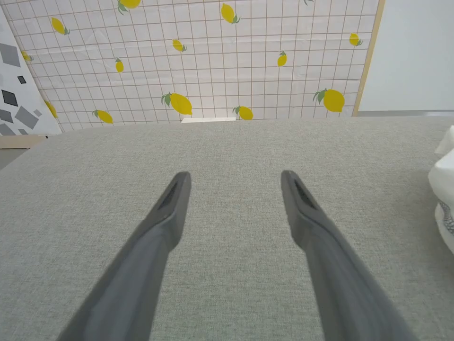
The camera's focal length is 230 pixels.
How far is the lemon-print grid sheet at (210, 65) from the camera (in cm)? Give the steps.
Actual span ≈ 125.1 cm
Endpoints: (28, 65), (363, 65)
Apparent span = 363 - 28 = 335 px
Depth = focal length * actual span / apparent span = 230 * 125.1 / 335 = 85.9 cm
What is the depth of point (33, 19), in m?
0.769
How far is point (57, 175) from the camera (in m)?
0.307
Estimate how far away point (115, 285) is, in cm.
5.6
